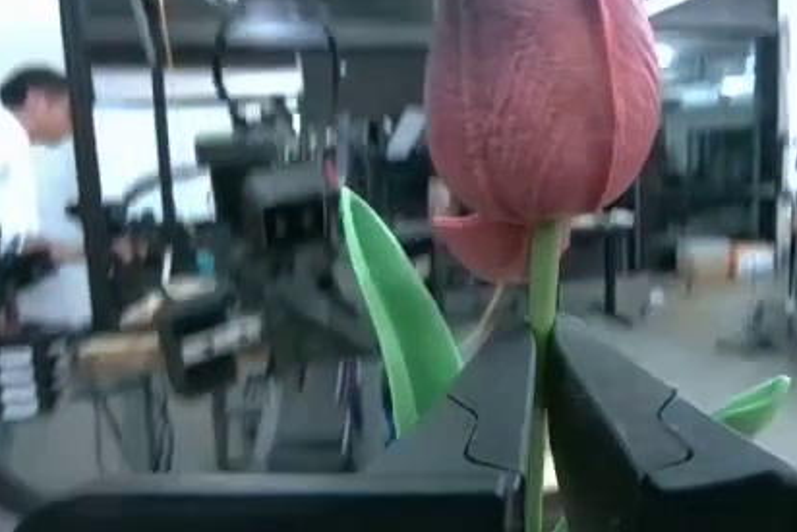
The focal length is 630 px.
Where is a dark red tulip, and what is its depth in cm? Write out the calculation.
Location: (540, 72)
Opposite edges: (424, 89), (658, 89)
Apparent span = 658 - 424 = 234 px
True span ≈ 3.7 cm
Distance from the camera = focal length × true span / apparent span = 630 × 3.7 / 234 = 10.0 cm
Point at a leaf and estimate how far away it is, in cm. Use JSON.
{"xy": [401, 316], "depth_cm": 12.6}
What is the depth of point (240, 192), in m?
0.406
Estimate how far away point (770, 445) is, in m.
2.721
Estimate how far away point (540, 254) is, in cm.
10.3
